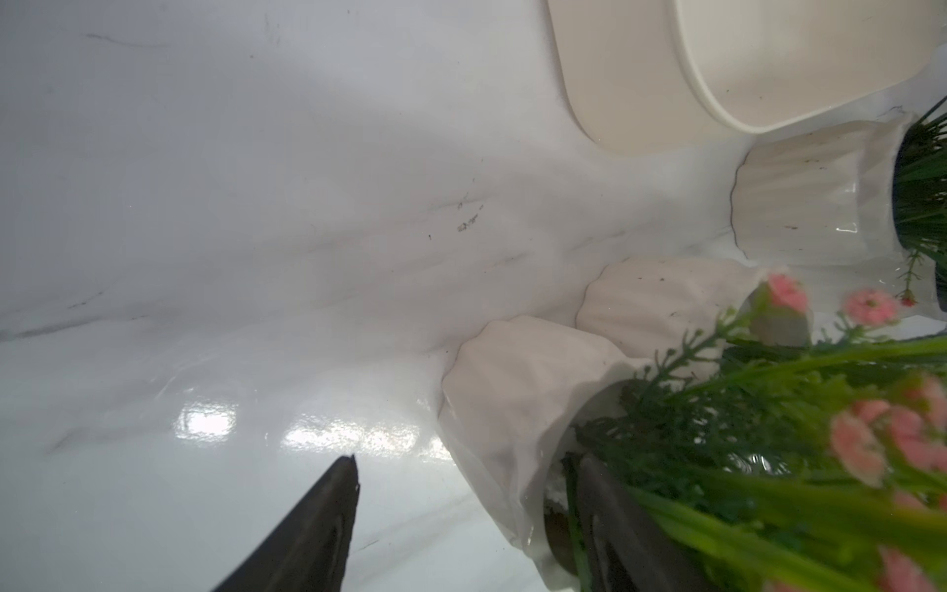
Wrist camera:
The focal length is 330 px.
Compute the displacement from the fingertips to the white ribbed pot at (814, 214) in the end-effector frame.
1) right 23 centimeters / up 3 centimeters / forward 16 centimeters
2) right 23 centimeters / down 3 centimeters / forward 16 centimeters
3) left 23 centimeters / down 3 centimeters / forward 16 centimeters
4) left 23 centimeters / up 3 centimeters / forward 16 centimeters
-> 1)
